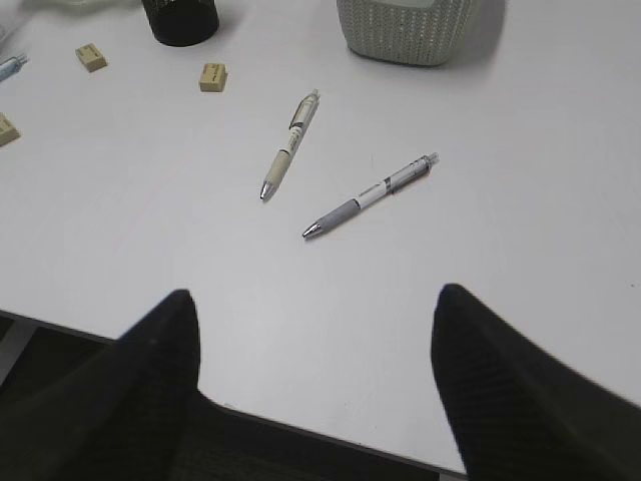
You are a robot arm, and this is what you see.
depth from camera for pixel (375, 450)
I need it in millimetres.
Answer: It's 303 mm away.
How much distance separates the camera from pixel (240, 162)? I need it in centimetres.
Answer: It's about 44.4 cm away.
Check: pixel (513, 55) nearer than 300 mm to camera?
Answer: No.
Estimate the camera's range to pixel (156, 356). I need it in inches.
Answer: Approximately 3.6 in.
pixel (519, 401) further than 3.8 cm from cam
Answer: Yes.
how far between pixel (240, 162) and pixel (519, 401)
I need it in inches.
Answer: It comes to 15.4 in.
